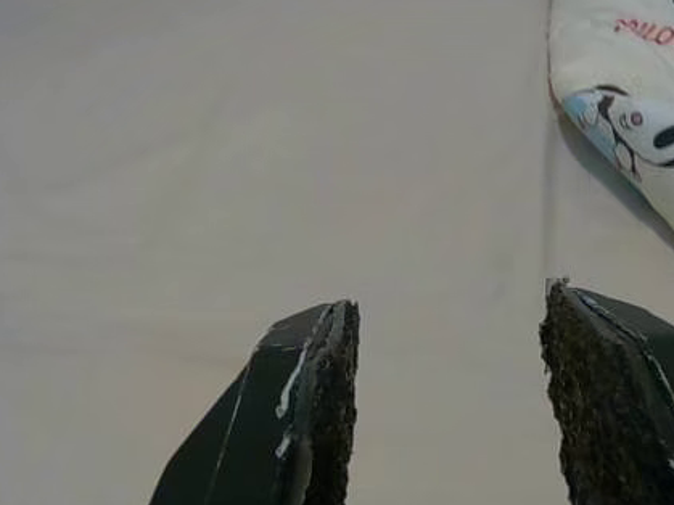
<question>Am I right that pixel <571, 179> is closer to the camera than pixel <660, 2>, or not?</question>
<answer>yes</answer>
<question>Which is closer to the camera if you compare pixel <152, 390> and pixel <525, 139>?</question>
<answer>pixel <152, 390></answer>
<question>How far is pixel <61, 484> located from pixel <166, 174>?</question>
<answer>11.3 inches</answer>
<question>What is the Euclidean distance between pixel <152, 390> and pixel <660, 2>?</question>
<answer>25.0 inches</answer>
